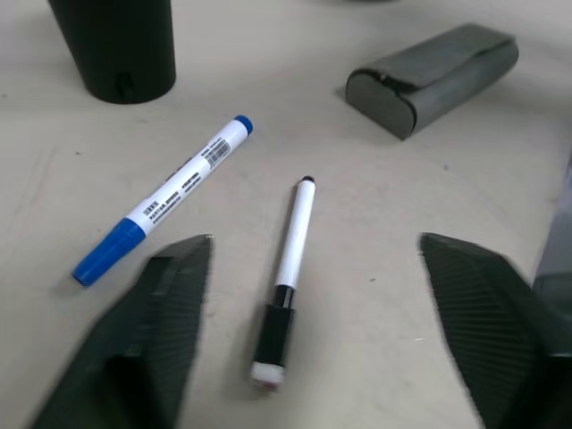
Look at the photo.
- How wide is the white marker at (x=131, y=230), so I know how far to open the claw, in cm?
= 1.2
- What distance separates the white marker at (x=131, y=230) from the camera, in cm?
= 15.5
